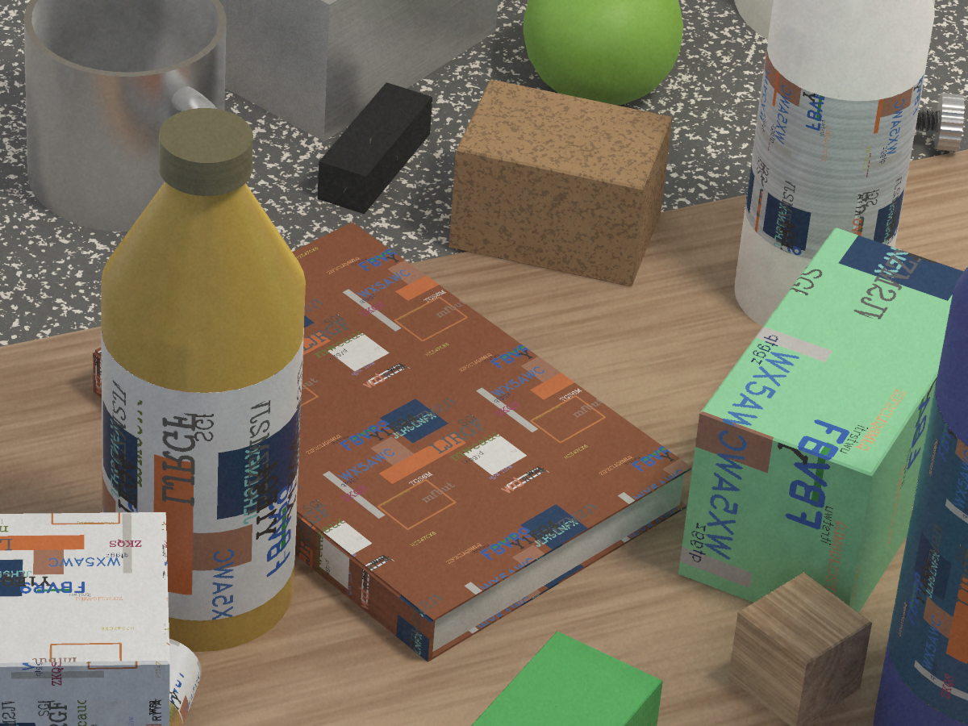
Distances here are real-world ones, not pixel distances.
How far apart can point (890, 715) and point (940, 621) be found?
0.059 meters

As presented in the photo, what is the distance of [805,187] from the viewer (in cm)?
134.8

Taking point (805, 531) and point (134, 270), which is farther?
point (805, 531)

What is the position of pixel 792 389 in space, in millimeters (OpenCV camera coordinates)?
(108, 9, 1247)

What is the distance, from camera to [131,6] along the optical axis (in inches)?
56.79

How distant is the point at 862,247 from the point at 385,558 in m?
0.215

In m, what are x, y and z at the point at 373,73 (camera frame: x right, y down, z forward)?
(-0.046, -0.120, 1.483)

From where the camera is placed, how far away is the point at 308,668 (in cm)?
123.4

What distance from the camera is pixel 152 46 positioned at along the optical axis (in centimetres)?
145.4

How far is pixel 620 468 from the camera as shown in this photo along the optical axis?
1.296 metres

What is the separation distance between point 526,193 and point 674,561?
0.599ft

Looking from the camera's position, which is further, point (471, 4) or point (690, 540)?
point (471, 4)

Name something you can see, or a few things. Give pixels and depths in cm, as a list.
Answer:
- bottle (207, 384): 116.1 cm
- mug (110, 111): 138.3 cm

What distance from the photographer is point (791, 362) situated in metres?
1.258

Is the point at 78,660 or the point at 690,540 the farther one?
the point at 690,540

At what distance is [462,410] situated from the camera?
1.316m

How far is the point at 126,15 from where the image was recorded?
56.90 inches

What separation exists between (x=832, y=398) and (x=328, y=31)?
1.006ft
